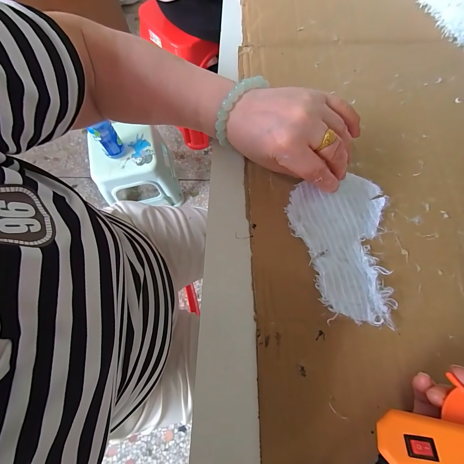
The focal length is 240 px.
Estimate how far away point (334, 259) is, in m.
0.23
